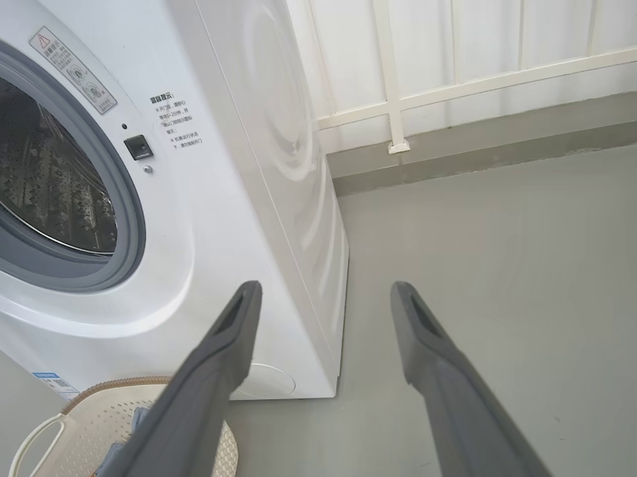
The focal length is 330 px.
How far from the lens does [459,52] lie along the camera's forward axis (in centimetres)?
97.4

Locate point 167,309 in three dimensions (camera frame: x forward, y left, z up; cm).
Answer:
(45.1, 20.9, -9.8)

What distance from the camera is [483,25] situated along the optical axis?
36.61 inches

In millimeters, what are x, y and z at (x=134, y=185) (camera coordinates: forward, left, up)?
(350, 199, 57)

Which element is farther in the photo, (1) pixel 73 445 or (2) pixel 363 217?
(2) pixel 363 217

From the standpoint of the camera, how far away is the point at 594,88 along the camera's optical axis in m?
1.040

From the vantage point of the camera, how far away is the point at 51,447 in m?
0.467

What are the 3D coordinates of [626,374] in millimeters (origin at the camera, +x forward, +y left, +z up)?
(457, -441, -195)

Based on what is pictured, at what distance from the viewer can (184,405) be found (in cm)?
6.2

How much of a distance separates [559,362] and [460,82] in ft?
2.828

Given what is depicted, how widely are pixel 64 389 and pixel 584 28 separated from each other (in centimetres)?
156.0

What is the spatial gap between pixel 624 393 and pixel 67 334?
0.821 m

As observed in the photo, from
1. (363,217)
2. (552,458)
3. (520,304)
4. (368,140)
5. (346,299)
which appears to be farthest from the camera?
(368,140)

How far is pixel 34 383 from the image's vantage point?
2.563ft

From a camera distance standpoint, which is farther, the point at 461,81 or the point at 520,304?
the point at 461,81

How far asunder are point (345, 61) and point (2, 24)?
0.923 meters

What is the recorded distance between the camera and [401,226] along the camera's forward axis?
2.933 ft

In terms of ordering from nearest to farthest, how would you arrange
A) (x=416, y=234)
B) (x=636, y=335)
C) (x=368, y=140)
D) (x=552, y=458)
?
(x=552, y=458), (x=636, y=335), (x=416, y=234), (x=368, y=140)

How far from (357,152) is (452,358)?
118.7 centimetres

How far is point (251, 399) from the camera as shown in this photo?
0.567 m

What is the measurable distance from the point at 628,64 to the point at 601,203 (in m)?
0.602

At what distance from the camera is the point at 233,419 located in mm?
565

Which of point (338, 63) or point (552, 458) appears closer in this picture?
point (552, 458)
